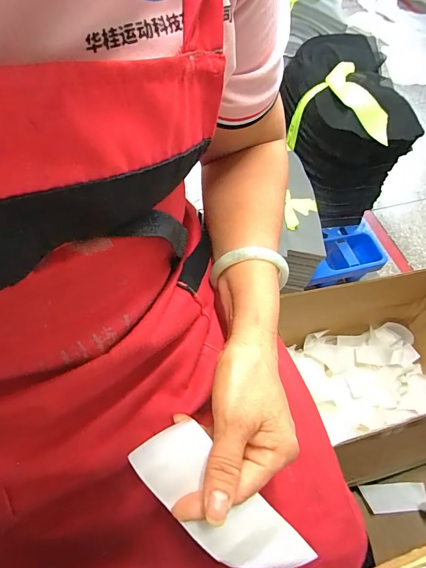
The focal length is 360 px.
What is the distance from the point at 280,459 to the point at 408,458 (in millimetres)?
828

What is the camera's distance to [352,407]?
963 mm

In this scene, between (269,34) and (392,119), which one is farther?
(392,119)

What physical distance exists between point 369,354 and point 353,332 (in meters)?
0.07

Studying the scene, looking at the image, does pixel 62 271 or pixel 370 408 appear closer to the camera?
pixel 62 271

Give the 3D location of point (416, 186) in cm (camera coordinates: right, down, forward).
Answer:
(86.5, -41.8, 154.6)

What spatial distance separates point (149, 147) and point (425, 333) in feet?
3.49

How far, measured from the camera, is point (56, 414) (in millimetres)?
226

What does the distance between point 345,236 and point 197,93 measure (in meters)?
1.11

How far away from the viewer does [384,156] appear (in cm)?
96.6

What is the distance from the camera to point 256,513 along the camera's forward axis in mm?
252

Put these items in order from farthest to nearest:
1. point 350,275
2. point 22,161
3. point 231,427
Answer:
1. point 350,275
2. point 231,427
3. point 22,161

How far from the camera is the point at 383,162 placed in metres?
0.99

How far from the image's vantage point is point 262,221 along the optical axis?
1.044 ft

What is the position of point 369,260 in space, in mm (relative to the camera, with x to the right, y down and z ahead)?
(503, -76, 1166)

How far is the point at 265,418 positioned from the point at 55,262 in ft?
0.54

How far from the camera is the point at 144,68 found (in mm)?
163

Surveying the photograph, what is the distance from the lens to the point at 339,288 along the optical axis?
1018 millimetres

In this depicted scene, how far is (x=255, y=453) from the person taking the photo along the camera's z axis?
242 mm

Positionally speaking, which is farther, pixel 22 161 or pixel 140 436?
pixel 140 436

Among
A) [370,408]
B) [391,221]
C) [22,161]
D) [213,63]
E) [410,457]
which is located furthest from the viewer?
[391,221]

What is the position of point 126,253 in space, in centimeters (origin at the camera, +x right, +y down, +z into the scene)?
(-5.6, -2.0, 23.1)

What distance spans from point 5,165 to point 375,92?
103.4 cm
